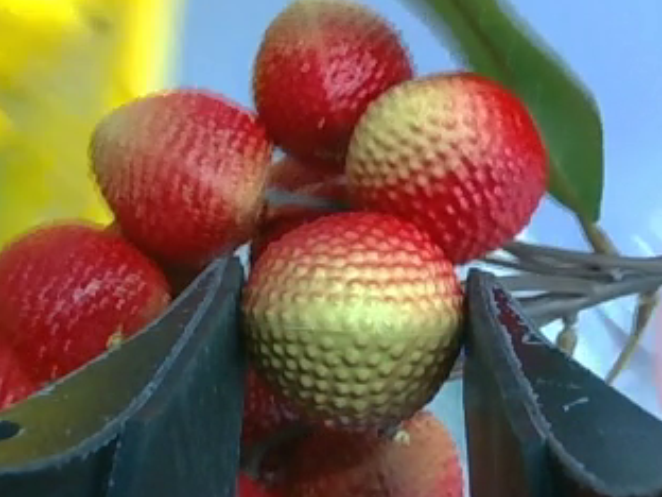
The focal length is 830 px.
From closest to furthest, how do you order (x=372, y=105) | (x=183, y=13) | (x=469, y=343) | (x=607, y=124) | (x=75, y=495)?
(x=75, y=495) → (x=469, y=343) → (x=372, y=105) → (x=183, y=13) → (x=607, y=124)

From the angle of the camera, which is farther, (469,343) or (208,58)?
(208,58)

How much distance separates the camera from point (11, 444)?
7.4 cm

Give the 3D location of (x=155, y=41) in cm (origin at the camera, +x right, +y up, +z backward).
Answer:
(-7.9, 9.4, -37.7)

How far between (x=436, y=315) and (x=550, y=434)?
52 millimetres

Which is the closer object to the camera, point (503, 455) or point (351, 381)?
point (503, 455)

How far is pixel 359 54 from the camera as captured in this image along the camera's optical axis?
0.513 ft

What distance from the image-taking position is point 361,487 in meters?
0.16

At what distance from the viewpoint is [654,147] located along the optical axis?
0.85 meters

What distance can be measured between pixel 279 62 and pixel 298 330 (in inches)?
2.30

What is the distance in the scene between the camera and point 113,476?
70mm

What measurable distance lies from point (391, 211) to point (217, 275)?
31mm

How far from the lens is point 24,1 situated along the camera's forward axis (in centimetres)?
35.9

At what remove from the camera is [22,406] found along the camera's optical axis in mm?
87

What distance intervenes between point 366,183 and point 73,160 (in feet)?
0.86

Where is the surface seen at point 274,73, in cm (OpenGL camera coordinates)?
(-1.1, 3.4, -16.0)

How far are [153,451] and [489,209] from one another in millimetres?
77

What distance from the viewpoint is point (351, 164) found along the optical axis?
5.81 inches

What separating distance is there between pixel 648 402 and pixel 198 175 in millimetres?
807

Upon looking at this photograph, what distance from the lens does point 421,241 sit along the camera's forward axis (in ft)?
0.44

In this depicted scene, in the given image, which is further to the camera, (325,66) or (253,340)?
(325,66)

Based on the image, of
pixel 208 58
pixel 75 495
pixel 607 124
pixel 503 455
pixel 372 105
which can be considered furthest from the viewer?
pixel 607 124

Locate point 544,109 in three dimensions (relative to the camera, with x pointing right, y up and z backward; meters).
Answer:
(0.044, 0.029, -0.168)
